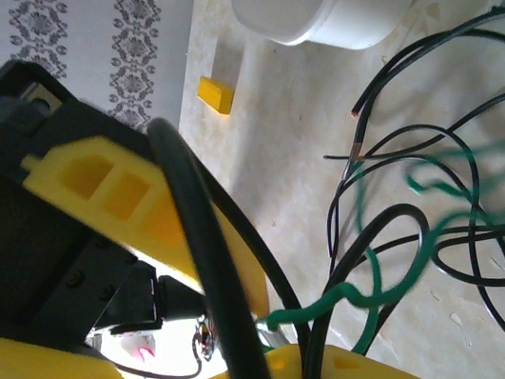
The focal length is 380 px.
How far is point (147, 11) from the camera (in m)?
0.610
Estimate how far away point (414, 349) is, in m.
0.228
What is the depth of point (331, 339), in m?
0.295
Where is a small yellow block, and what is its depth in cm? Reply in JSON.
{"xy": [216, 94], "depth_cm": 45.8}
